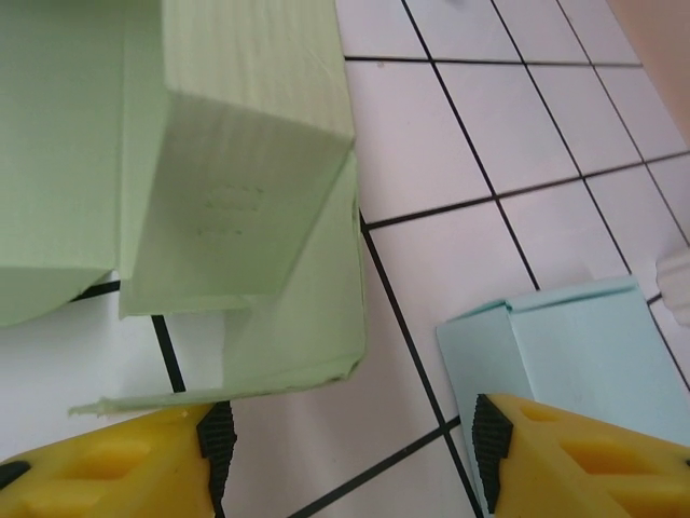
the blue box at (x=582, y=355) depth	18.5 centimeters
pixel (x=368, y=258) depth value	20.3 centimeters
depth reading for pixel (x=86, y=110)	16.6 centimeters
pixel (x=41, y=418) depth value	12.9 centimeters
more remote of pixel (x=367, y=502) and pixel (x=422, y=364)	Pixel (x=422, y=364)
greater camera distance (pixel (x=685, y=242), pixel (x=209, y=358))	Pixel (x=685, y=242)
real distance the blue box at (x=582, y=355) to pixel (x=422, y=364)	7.0 centimeters
